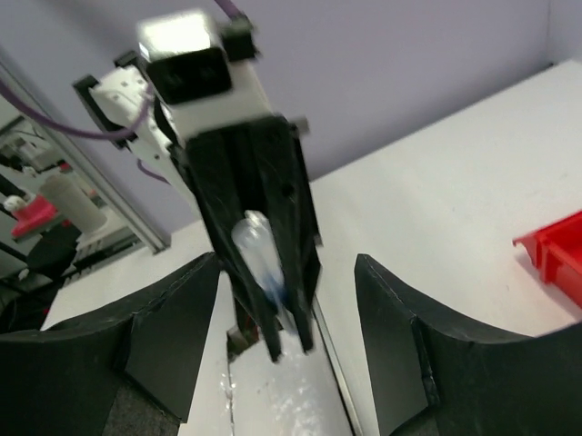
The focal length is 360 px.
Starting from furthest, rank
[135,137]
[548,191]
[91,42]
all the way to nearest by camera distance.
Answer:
1. [91,42]
2. [548,191]
3. [135,137]

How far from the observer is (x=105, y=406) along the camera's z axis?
6.7cm

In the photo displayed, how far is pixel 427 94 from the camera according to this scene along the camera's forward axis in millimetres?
801

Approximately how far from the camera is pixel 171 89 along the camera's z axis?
0.617 feet

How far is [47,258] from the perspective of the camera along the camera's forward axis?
1475 millimetres

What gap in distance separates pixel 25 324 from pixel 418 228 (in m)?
2.624

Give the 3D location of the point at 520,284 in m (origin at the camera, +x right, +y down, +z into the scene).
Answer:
(0.282, 0.088, 0.450)

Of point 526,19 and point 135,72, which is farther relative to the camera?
point 526,19

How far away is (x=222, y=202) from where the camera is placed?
195 millimetres

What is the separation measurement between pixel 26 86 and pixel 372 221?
2.111ft

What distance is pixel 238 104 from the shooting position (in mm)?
202

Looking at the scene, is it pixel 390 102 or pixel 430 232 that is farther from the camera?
pixel 390 102

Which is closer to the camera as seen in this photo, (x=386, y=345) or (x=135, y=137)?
(x=386, y=345)

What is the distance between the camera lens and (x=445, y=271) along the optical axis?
50.8 centimetres

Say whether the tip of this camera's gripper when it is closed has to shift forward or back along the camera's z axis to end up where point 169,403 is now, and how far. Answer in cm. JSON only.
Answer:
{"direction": "back", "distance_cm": 5.4}

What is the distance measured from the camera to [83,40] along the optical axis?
592 mm

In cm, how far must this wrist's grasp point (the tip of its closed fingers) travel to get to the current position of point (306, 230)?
7.2

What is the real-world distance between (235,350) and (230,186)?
42.4cm

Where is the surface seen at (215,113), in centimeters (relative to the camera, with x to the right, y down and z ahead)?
(-4.7, -5.8, 20.2)

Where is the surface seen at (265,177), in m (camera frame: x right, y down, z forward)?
(-0.018, -0.021, 0.197)

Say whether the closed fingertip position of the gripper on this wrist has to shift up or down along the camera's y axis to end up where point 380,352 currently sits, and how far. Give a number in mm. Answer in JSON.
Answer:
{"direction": "down", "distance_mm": 20}

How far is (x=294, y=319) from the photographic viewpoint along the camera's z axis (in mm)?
178

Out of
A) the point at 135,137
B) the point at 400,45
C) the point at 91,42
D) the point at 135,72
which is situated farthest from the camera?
the point at 400,45

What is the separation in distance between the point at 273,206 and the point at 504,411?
0.156 m

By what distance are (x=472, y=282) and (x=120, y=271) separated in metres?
0.744

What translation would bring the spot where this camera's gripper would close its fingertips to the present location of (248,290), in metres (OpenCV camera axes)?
(-0.021, 0.020, 0.040)

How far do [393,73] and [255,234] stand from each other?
687 millimetres
